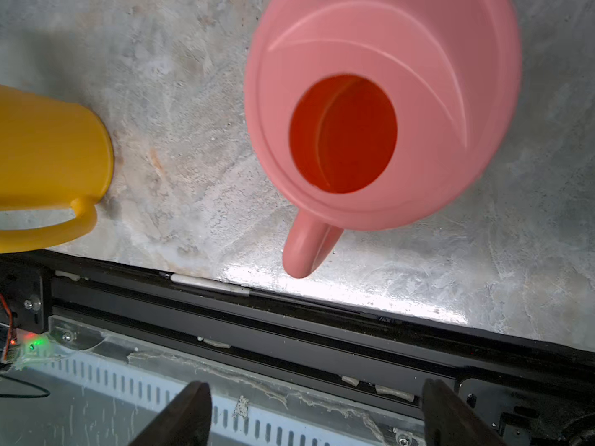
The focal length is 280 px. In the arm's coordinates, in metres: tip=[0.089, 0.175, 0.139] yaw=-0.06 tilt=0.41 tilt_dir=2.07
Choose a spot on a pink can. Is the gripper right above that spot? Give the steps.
Pink can: pixel (383, 72)
Where the gripper would land: (347, 282)
Gap right in the image: about 0.021 m
Gap up in the image: about 0.100 m
Image right, in the arm's axes = (cos(yaw), sin(yaw)) = (cos(-0.06), sin(-0.06)) = (0.998, -0.060)
Image up, in the arm's axes = (-sin(yaw), cos(yaw)) = (0.060, 0.998)
Move = gap right * image right + gap up * image up = 0.021 * (0.998, -0.060) + 0.100 * (0.060, 0.998) = (0.027, 0.099) m
Target = tip + move = (0.089, 0.175) + (0.027, 0.099) = (0.116, 0.274) m
Distance to move = sqrt(0.027^2 + 0.099^2) = 0.103 m
Lined up (within 0.02 m)? 0.103 >= 0.02, so no
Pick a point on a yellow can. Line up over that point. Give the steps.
Yellow can: pixel (3, 149)
Where the gripper would land: (347, 282)
Gap right in the image: about -0.230 m
Gap up in the image: about 0.093 m
Image right, in the arm's axes = (cos(yaw), sin(yaw)) = (cos(-0.06), sin(-0.06)) = (0.998, -0.060)
Image up, in the arm's axes = (-sin(yaw), cos(yaw)) = (0.060, 0.998)
Move = gap right * image right + gap up * image up = -0.230 * (0.998, -0.060) + 0.093 * (0.060, 0.998) = (-0.224, 0.107) m
Target = tip + move = (0.089, 0.175) + (-0.224, 0.107) = (-0.135, 0.282) m
Distance to move = sqrt((-0.224)^2 + 0.107^2) = 0.248 m
Lined up already (within 0.02 m)? 0.248 >= 0.02, so no
